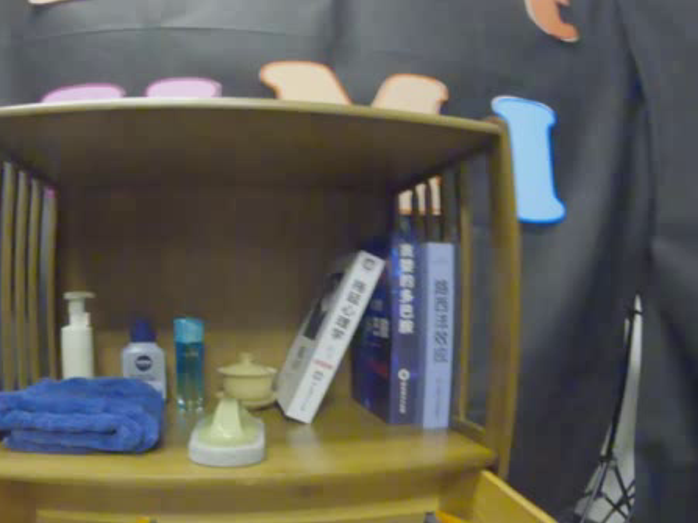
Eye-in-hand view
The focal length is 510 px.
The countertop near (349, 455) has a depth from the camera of 0.494m.
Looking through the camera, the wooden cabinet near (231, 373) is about 0.662m away.
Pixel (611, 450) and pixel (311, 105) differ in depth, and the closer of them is pixel (311, 105).
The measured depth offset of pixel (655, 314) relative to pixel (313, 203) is 0.302m.
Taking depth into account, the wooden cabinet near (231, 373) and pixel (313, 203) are 0.346m apart.
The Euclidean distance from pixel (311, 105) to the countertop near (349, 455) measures 0.402m.
